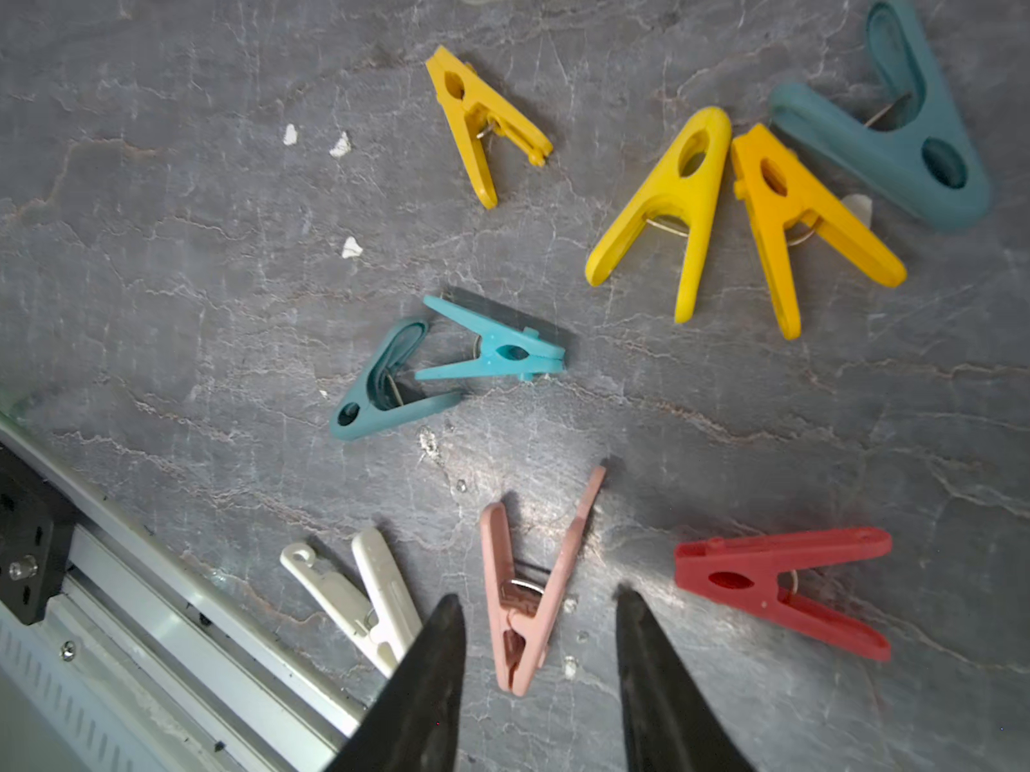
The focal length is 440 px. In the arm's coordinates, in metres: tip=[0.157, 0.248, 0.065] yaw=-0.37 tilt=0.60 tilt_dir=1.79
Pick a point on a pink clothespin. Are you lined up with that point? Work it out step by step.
Pink clothespin: at (524, 641)
Where the gripper would land if lowered vertically: (594, 536)
Gap right in the image ~ -0.023 m
Gap up in the image ~ -0.035 m
Image right, in the arm's axes = (cos(yaw), sin(yaw)) = (cos(-0.37), sin(-0.37)) = (0.932, -0.362)
Image up, in the arm's axes = (-sin(yaw), cos(yaw)) = (0.362, 0.932)
Move = gap right * image right + gap up * image up = -0.023 * (0.932, -0.362) + (-0.035) * (0.362, 0.932) = (-0.034, -0.024) m
Target = tip + move = (0.157, 0.248) + (-0.034, -0.024) = (0.123, 0.224) m
Distance to move = sqrt((-0.034)**2 + (-0.024)**2) = 0.042 m
Lined up (within 0.02 m)? 0.042 >= 0.02, so no
